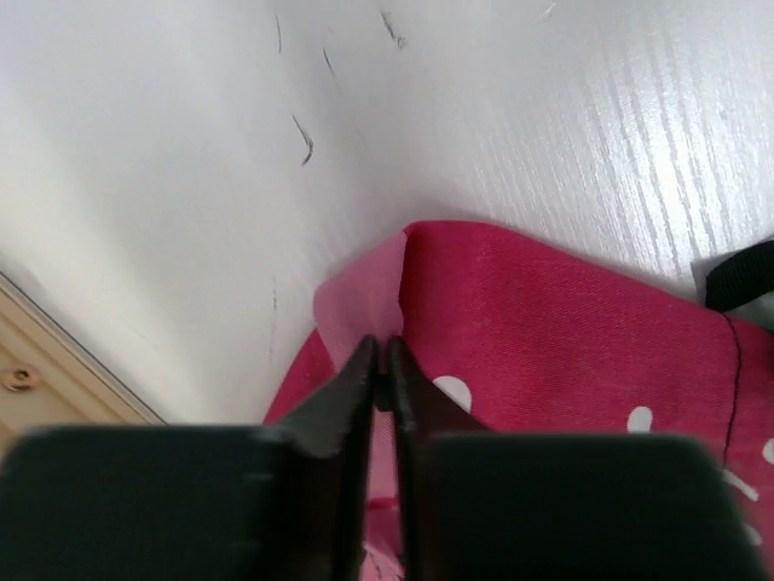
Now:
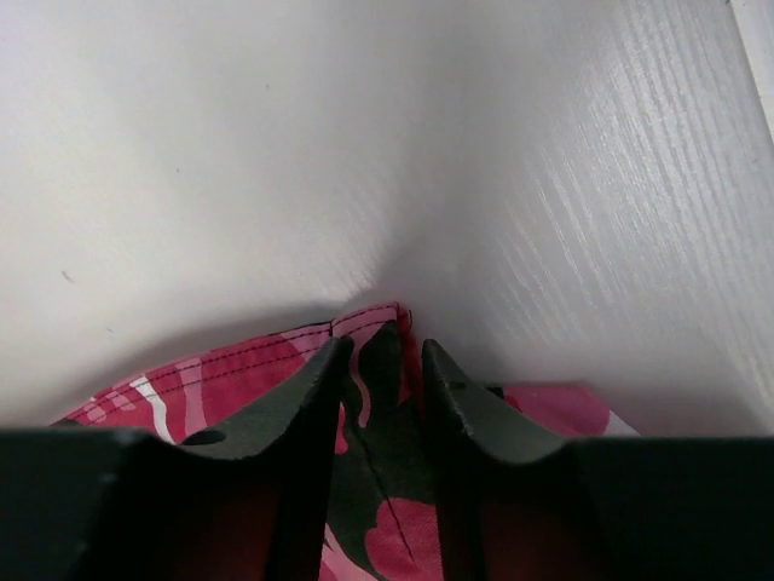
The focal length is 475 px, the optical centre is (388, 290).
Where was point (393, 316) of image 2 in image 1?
moved
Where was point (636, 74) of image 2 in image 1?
out of view
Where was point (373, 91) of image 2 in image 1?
out of view
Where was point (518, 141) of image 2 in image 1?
out of view
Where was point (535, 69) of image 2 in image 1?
out of view
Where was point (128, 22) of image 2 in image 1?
out of view
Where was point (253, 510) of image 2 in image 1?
on the gripper
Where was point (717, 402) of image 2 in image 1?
out of view
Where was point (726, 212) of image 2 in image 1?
out of view
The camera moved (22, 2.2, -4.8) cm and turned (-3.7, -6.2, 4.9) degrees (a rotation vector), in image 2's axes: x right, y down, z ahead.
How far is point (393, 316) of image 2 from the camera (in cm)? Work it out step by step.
Match in image 1: it moved, so can't triangulate
Depth by eye ~ 15.2 cm
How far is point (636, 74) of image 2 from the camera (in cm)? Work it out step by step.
Match in image 1: out of view, so can't triangulate
Depth by eye ~ 11.2 cm
